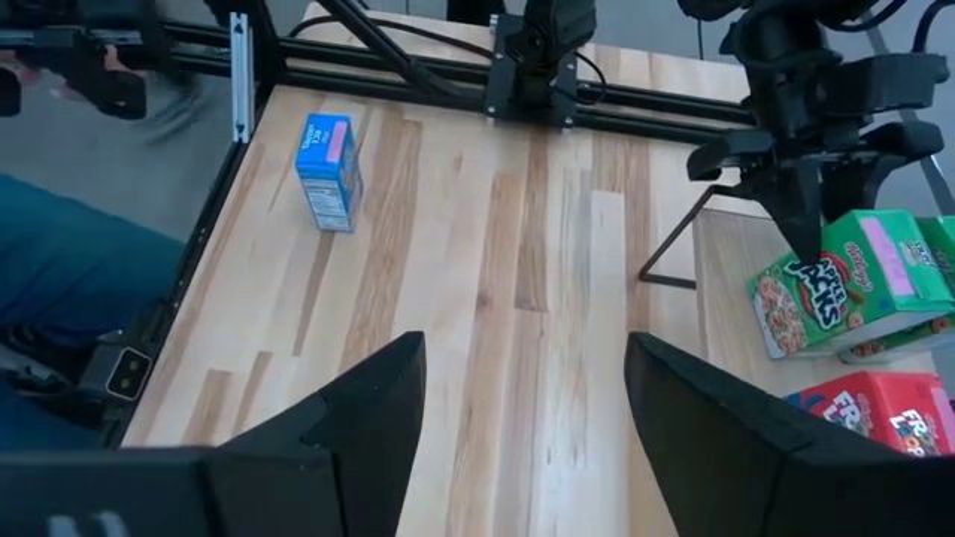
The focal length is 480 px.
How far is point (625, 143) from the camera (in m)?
0.676
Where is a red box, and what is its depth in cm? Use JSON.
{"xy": [890, 404], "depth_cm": 25.3}
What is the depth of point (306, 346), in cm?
51.6
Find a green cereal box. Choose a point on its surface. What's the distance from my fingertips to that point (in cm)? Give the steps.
Where the fingertips would meet: at (527, 354), depth: about 10.9 cm
Green cereal box: at (840, 300), depth: about 32.6 cm
Forward = object depth - fingertip depth = 32.6 - 10.9 = 21.7 cm
Right of the fingertips: about 23.6 cm
Down from the fingertips: about 0.1 cm
Straight-line distance = sqrt(forward^2 + right^2 + down^2) = sqrt(21.7^2 + 23.6^2 + 0.1^2) = 32.1 cm
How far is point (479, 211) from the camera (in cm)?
60.9
